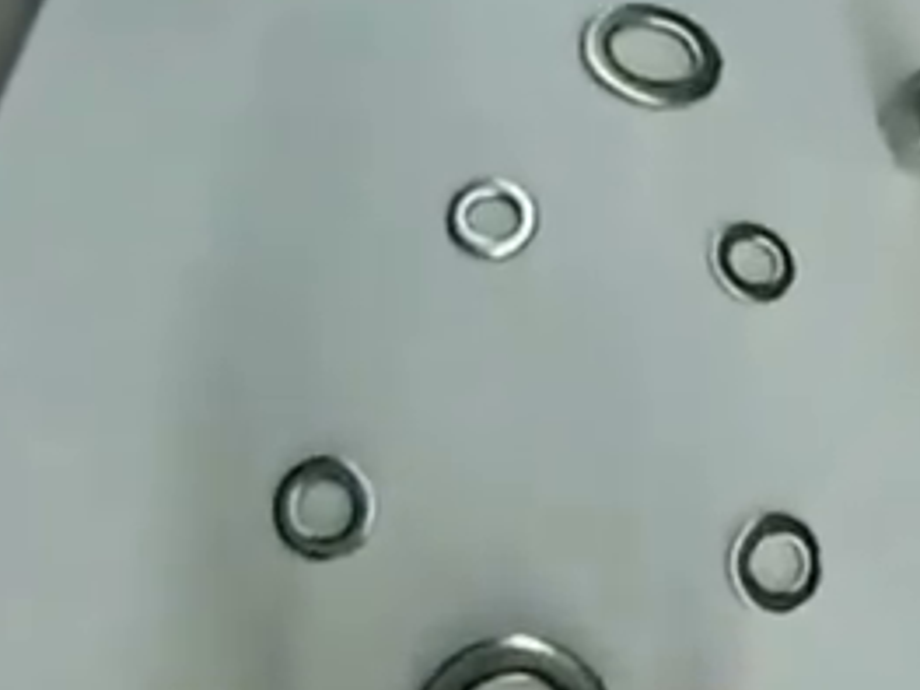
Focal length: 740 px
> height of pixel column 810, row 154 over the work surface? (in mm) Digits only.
0
